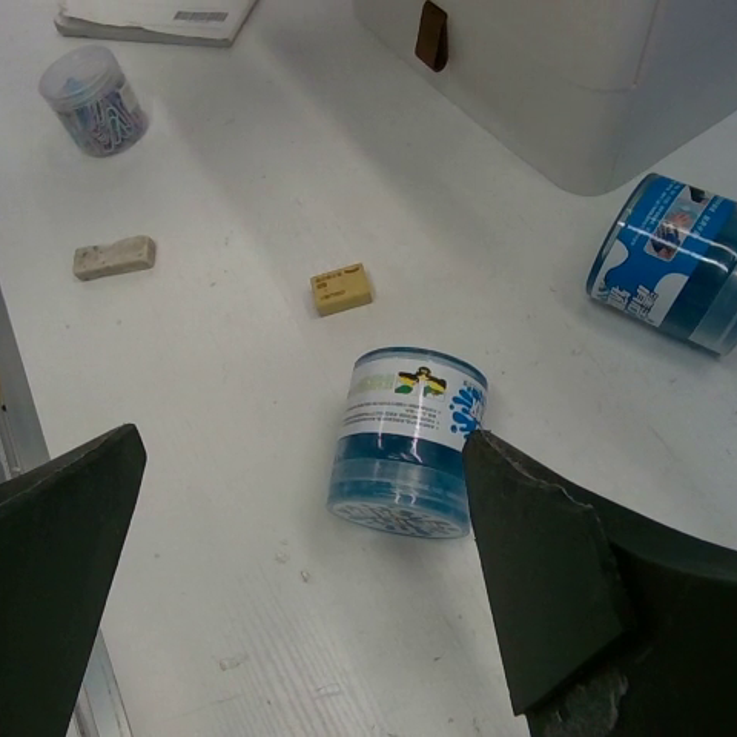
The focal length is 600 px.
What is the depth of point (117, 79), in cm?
43.1
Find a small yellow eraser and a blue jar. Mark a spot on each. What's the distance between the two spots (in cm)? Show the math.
Small yellow eraser: at (343, 290), depth: about 34.9 cm
Blue jar: at (690, 261), depth: about 26.0 cm
Difference in the image plane: about 14.9 cm
Depth difference = 34.9 - 26.0 = 8.9 cm
Distance = sqrt(difference in the image plane^2 + depth difference^2) = sqrt(14.9^2 + 8.9^2) = 17.4 cm
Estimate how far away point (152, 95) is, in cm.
48.0
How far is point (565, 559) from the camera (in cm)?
8.9
